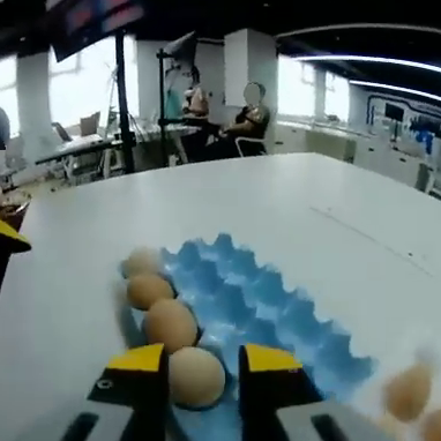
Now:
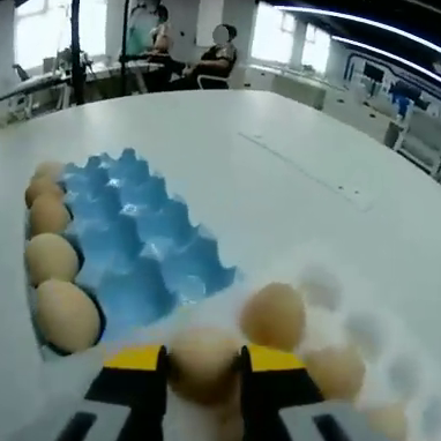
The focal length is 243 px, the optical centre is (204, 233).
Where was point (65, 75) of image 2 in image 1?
[115, 140]
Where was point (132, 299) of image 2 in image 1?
hidden
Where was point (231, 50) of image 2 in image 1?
[263, 110]
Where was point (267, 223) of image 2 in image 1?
[366, 305]
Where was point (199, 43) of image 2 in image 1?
[228, 102]
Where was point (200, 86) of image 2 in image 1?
[239, 148]
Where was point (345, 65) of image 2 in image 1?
[366, 108]
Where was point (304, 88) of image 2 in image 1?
[335, 141]
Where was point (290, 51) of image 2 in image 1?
[313, 102]
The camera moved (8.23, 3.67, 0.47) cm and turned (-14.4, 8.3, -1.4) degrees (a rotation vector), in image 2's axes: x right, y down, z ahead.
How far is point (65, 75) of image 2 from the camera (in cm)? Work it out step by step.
In image 1: (115, 140)
Lens distortion: too large to triangulate
Depth ≈ 61.1 cm
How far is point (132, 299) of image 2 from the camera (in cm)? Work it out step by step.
In image 1: hidden, so can't triangulate
Depth ≈ 15.5 cm
